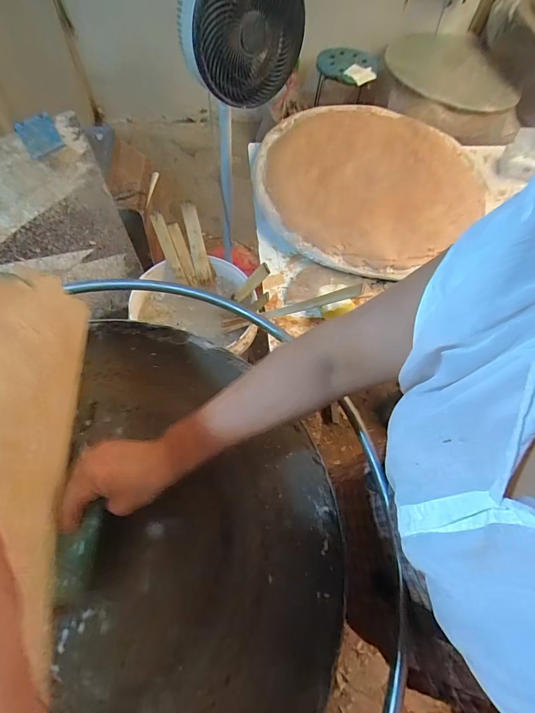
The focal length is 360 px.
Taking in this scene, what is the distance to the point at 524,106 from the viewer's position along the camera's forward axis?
168.3 centimetres

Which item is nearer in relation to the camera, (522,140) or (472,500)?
(472,500)

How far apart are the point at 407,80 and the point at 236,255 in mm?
1188

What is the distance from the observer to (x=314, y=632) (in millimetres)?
426

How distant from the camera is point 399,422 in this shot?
33.1cm

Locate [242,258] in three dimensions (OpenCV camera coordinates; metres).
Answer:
(-0.116, -0.452, 1.666)

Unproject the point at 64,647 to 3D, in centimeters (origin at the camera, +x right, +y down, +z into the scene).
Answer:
(-21.5, 30.9, 39.3)

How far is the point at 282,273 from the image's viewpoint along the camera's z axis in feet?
2.94

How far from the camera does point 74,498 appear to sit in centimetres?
36.5

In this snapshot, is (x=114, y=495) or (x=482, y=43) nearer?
(x=114, y=495)

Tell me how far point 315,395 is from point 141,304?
0.59 metres

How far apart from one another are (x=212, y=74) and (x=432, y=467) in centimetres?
92.9

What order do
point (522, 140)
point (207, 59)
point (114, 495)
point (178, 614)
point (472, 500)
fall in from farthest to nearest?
point (522, 140), point (207, 59), point (178, 614), point (114, 495), point (472, 500)

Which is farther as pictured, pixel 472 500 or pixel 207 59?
pixel 207 59

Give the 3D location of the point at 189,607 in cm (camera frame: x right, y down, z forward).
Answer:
(-8.8, 28.3, 41.6)

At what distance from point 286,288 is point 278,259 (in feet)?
0.31

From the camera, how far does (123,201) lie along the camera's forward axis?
1.05m

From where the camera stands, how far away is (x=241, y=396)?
15.88 inches

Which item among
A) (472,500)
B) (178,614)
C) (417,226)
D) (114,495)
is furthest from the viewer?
(417,226)

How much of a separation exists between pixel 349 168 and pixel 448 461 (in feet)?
3.10

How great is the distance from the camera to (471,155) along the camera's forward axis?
110.7cm

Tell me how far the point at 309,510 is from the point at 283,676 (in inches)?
6.79

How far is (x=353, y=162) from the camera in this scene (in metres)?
1.02
